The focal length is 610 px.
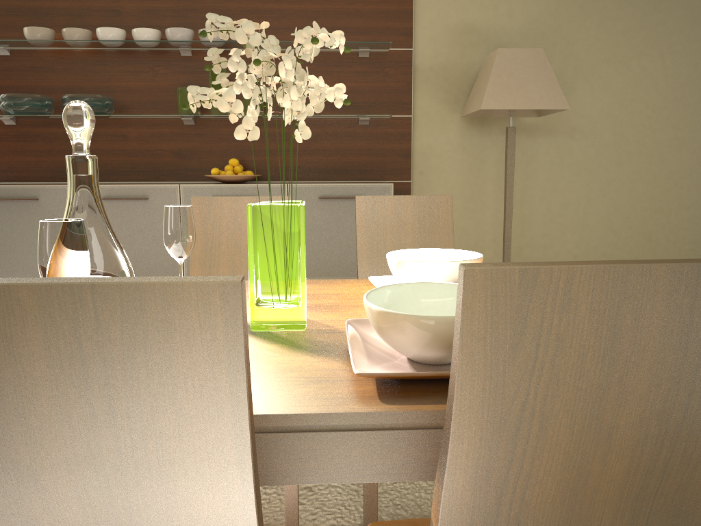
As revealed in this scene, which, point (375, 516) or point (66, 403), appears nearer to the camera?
point (66, 403)

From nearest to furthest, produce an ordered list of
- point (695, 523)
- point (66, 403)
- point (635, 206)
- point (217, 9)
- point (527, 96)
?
point (66, 403), point (695, 523), point (527, 96), point (217, 9), point (635, 206)

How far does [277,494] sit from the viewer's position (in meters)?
2.10

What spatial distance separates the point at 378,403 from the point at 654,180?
3.80m

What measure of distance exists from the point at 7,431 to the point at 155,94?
11.6 feet

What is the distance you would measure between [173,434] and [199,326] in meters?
0.10

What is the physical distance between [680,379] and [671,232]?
154 inches

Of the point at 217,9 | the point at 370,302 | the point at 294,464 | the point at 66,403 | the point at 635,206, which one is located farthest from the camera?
the point at 635,206

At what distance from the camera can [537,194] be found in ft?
13.0

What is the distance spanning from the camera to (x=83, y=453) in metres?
0.52

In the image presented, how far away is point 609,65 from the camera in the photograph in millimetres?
3869

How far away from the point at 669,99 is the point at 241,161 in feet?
9.10

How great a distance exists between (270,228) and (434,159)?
2890 millimetres

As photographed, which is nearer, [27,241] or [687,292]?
[687,292]

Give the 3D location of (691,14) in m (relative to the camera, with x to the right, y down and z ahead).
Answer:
(2.16, -1.57, 3.85)

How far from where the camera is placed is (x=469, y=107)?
3614 millimetres

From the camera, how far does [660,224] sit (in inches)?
159

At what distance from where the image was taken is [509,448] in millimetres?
608

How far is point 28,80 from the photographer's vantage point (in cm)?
368

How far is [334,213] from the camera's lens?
354cm

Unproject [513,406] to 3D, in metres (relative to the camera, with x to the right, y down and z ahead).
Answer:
(0.16, 0.14, 0.59)

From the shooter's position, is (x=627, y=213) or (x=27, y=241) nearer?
(x=27, y=241)

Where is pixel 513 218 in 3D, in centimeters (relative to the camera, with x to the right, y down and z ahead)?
(107, -29, 399)
